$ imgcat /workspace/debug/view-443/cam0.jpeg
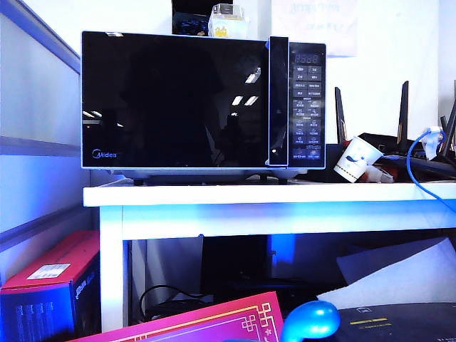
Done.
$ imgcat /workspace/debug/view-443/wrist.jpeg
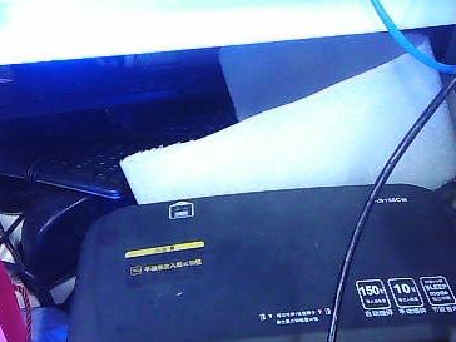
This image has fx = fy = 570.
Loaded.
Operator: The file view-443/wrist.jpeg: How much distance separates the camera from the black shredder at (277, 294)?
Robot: 0.439 meters
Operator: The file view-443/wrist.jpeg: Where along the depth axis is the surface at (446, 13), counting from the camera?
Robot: 0.448 meters
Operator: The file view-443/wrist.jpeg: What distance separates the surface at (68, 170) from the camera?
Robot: 0.621 meters
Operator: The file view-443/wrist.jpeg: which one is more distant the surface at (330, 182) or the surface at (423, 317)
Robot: The surface at (330, 182)
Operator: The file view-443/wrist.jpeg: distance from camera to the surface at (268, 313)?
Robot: 0.427 meters
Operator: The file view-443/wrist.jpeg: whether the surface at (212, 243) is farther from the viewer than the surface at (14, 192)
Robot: No
